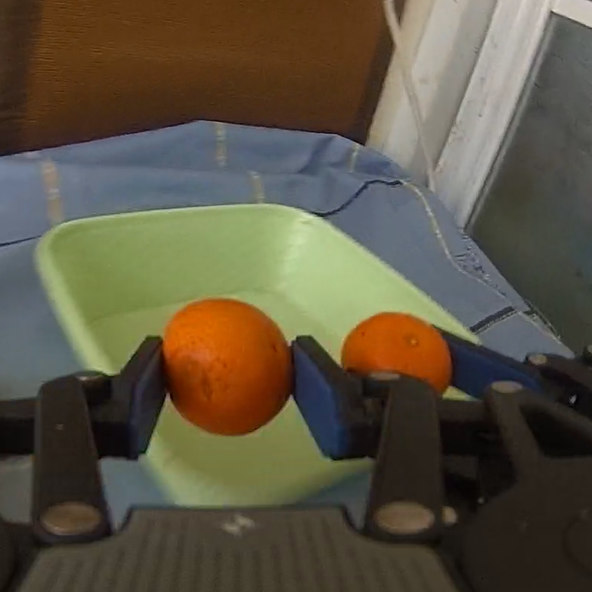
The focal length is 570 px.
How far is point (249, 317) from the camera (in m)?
0.144
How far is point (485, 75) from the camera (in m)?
0.517
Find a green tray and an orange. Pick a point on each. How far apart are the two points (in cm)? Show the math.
Green tray: at (116, 274), depth ~ 28.5 cm
Orange: at (224, 352), depth ~ 13.5 cm
Gap in the image plane ~ 5.9 cm
Depth gap = 28.5 - 13.5 = 15.0 cm
Straight-line distance = sqrt(gap in the image plane**2 + depth gap**2) = sqrt(5.9**2 + 15.0**2) = 16.1 cm
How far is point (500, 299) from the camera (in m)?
0.407
